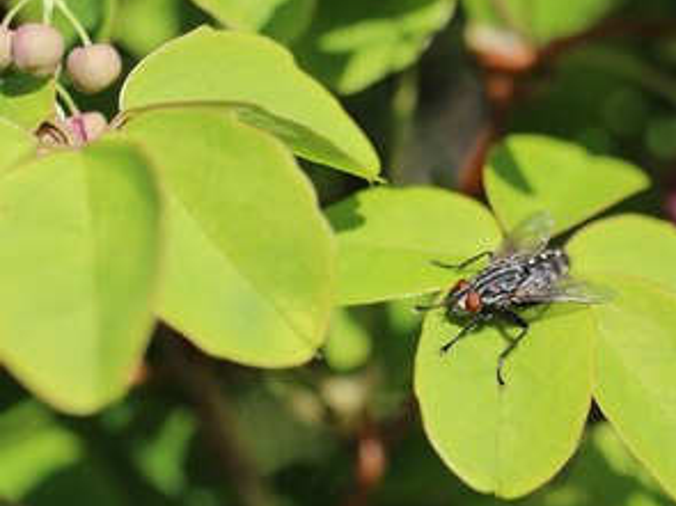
farther from viewpoint pixel 76,470 vs pixel 599,241: pixel 76,470
the fly observed depth (m): 0.214
pixel 553,381 camera distance (m): 0.205
depth at the green leaf seen at 253,95 (m): 0.204
pixel 189,307 depth from viewpoint (m): 0.191
pixel 553,381 distance from the fly seen at 514,285 (m): 0.012
